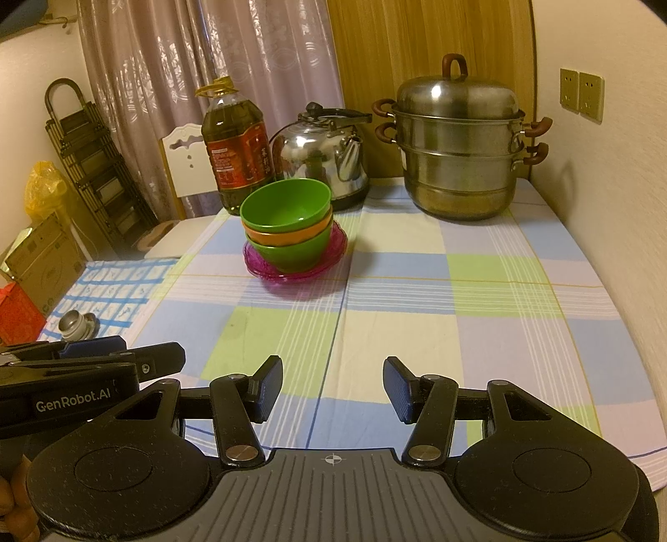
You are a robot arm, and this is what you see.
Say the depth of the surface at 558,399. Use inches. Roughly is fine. 10 inches.
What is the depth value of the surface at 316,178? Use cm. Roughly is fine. 63 centimeters.
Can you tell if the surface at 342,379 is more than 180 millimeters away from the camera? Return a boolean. True
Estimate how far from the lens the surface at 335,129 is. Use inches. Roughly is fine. 23 inches.
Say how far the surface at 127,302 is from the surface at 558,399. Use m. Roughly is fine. 1.27 meters.
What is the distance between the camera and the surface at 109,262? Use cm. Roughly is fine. 129 centimeters.
